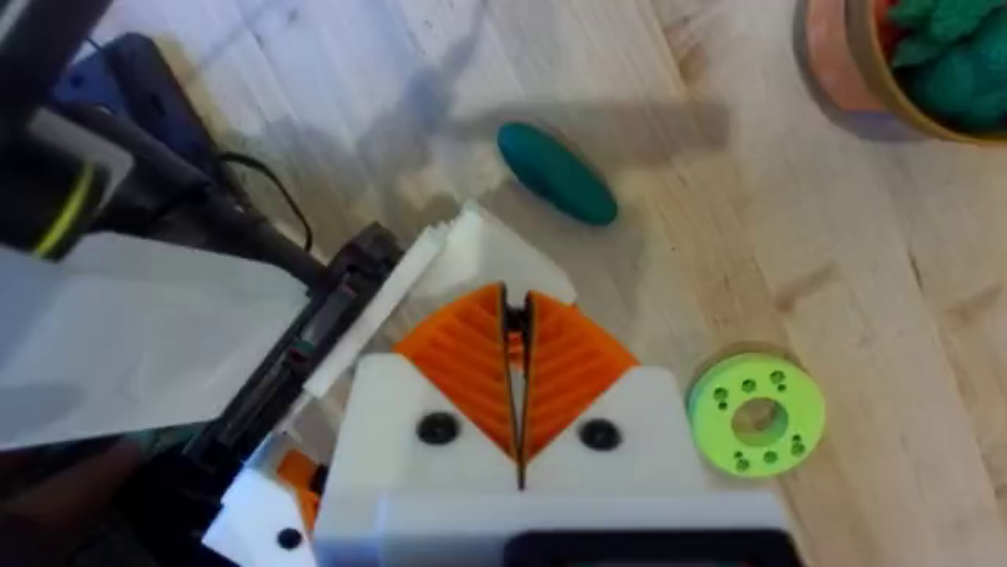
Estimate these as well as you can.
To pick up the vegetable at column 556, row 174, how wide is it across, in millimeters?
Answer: ~34 millimeters
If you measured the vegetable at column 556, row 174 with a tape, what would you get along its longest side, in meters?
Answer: ~0.091 meters
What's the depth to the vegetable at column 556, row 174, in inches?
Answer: ~13.6 inches
